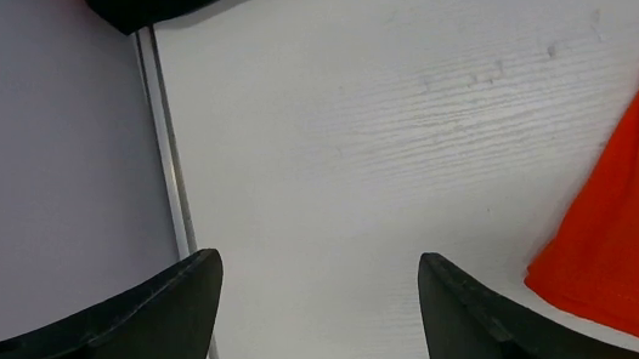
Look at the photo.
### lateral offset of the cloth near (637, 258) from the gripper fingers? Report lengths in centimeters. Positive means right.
17.7

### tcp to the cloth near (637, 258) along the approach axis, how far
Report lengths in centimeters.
6.6

